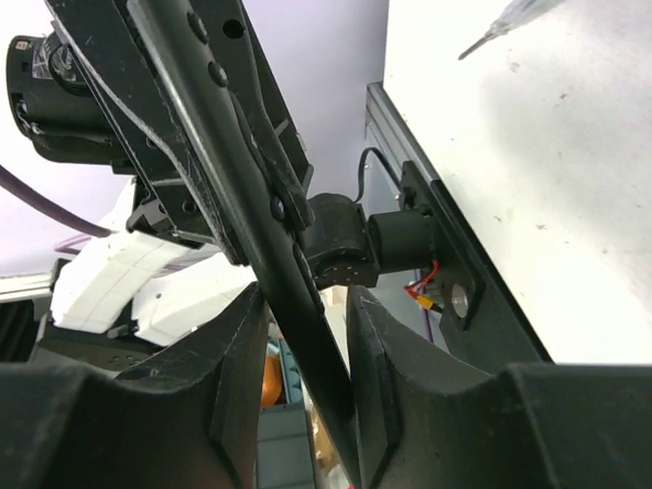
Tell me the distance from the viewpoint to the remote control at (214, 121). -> About 10.2 cm.
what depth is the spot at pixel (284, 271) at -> About 11.3 cm.
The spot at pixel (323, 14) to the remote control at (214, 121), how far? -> About 54.0 cm.
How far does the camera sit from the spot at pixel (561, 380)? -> About 3.4 cm.
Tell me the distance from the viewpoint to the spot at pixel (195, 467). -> About 6.2 cm.
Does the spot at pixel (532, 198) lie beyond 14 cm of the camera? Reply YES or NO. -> YES.
